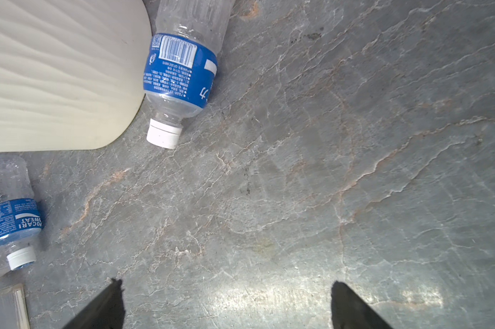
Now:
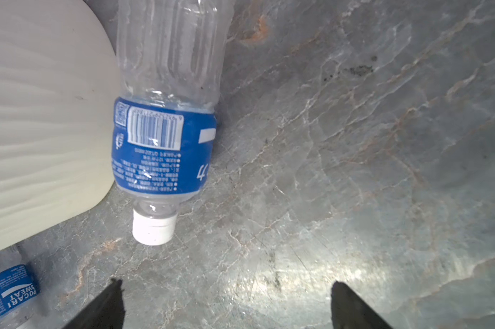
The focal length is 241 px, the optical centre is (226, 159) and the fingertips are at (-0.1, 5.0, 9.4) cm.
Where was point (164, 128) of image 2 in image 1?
[184, 50]
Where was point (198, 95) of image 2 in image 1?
[208, 35]
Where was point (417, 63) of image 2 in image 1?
[346, 31]
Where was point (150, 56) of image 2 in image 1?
[182, 4]
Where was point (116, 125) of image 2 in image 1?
[151, 49]
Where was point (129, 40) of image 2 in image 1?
out of view
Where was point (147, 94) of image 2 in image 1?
[176, 28]
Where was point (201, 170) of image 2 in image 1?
[203, 91]
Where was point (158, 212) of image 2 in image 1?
[169, 120]
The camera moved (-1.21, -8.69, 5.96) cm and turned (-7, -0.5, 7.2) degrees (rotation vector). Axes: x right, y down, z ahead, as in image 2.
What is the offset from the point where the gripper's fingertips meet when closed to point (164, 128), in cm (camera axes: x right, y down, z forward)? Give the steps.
In image 1: (184, 50)
Lens distortion: small, but non-square pixels can throw off triangulation
Depth by eye ≈ 12.8 cm
Right of the camera = (x − centre x) × depth ÷ focal length = (164 − 226) × 12.8 ÷ 241 = -3.3 cm
Down from the camera = (y − centre y) × depth ÷ focal length = (128 − 159) × 12.8 ÷ 241 = -1.6 cm
From the fingertips = (right, down, depth) − fingertips = (-3.3, -1.6, 12.8) − (-0.1, 5.0, 9.4) = (-3.2, -6.6, 3.4) cm
Would the fingertips close on that exact spot? no
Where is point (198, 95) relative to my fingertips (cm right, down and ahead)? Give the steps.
In image 1: (208, 35)
Lens distortion: small, but non-square pixels can throw off triangulation
Depth by eye ≈ 13.1 cm
Right of the camera ≈ -1.5 cm
Down from the camera ≈ -3.3 cm
From the fingertips = (right, down, depth) − fingertips = (-1.5, -3.3, 13.1) − (-0.1, 5.0, 9.4) = (-1.4, -8.3, 3.7) cm
Would the fingertips close on that exact spot? no
